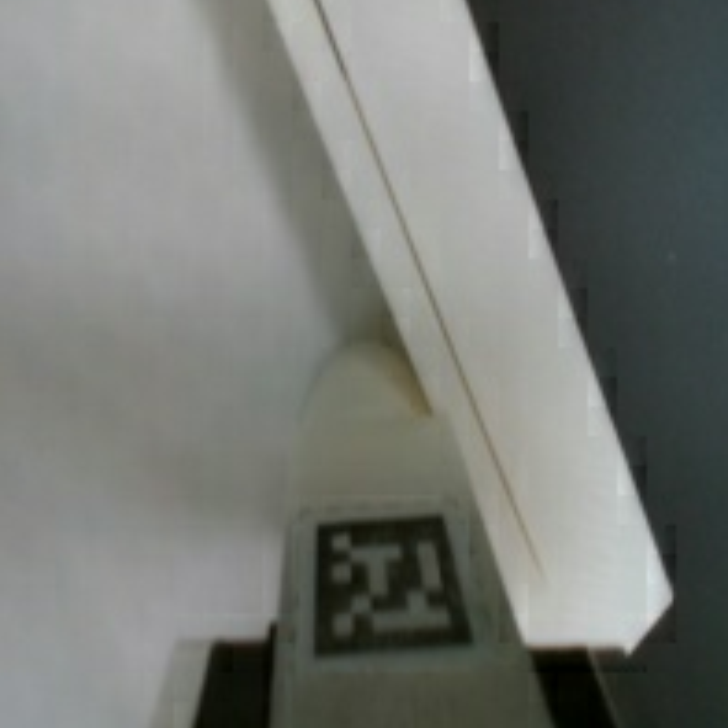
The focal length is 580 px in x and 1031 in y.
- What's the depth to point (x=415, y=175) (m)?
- I'd say 0.105 m.
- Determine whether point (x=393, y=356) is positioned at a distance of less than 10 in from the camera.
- Yes.
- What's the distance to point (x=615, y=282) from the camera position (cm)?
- I'd estimate 14.0 cm.
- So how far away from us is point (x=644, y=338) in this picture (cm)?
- Roughly 14.2 cm from the viewpoint.
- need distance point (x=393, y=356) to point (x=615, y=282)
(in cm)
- About 5.4 cm.
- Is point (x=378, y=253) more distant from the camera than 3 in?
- Yes.
